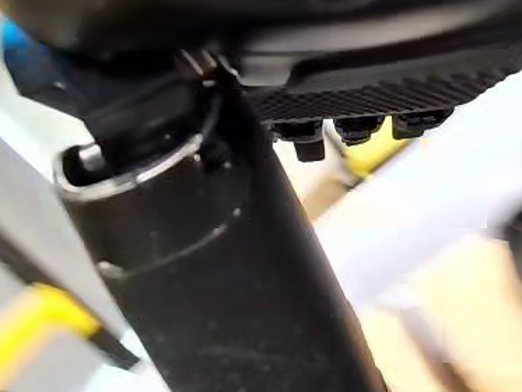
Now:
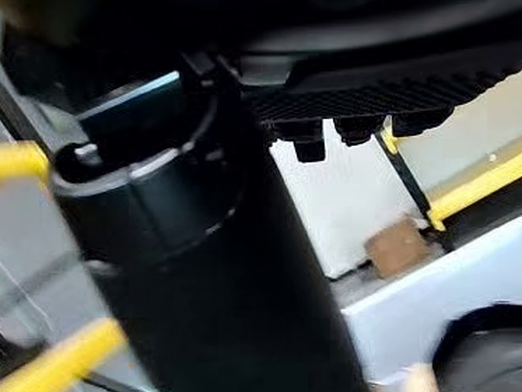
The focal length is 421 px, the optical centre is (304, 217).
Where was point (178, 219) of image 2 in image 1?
on the gripper
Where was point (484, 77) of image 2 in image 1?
on the gripper
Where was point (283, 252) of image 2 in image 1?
on the gripper
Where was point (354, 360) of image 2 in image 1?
on the gripper
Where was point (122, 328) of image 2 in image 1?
on the gripper
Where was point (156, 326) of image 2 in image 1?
on the gripper
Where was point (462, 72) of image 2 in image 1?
on the gripper
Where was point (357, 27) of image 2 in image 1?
on the gripper
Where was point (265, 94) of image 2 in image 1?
on the gripper
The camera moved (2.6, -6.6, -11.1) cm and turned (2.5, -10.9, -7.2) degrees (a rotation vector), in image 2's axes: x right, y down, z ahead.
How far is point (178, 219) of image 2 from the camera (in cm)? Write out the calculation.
Match in image 1: it moves with the camera, so can't triangulate
Estimated depth ~ 5.5 cm
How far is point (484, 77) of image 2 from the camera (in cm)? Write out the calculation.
Match in image 1: it moves with the camera, so can't triangulate
Estimated depth ~ 6.7 cm
